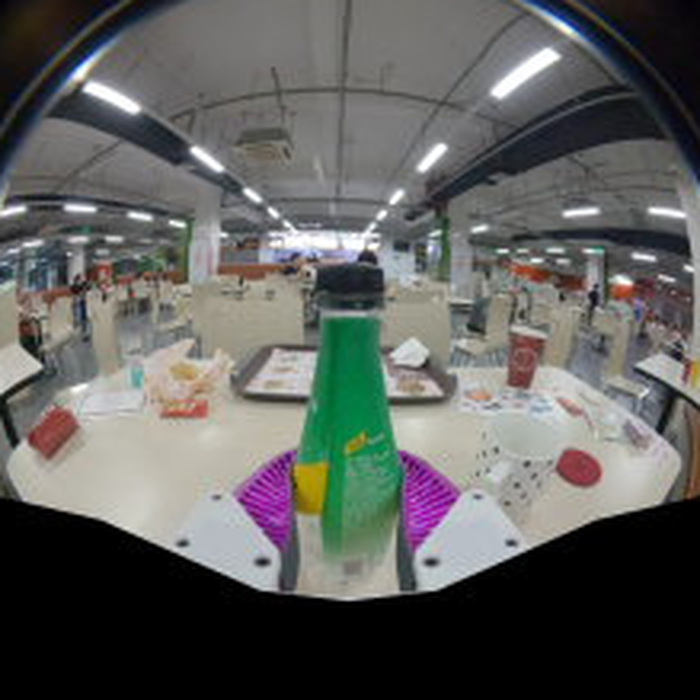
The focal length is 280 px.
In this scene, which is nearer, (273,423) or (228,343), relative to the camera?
(273,423)

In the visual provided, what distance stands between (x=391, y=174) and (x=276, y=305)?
20.283 feet

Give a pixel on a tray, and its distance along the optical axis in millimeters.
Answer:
(279, 375), 536 millimeters

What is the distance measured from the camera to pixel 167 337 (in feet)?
10.982

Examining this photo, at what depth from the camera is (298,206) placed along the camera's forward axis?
6967mm

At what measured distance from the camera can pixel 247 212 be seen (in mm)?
6743

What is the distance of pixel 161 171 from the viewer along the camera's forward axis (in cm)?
376.8

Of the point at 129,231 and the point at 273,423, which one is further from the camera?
the point at 129,231

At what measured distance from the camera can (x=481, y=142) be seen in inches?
131.26

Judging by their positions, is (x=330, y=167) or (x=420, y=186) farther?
(x=420, y=186)

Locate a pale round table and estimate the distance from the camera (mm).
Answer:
(135, 471), 225 mm

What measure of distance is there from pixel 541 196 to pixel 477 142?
7.260 feet

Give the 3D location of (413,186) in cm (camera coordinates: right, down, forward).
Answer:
(166.1, -422.8, 622.7)

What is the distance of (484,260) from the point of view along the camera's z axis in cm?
671.8

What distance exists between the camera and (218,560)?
5.3 centimetres

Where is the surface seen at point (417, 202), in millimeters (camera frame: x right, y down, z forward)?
(1909, -4175, 6996)

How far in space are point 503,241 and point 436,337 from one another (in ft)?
25.169

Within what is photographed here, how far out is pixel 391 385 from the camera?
510 mm

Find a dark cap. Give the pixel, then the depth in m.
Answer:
(350, 282), 0.098 m

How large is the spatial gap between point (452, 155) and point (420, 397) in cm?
562.1
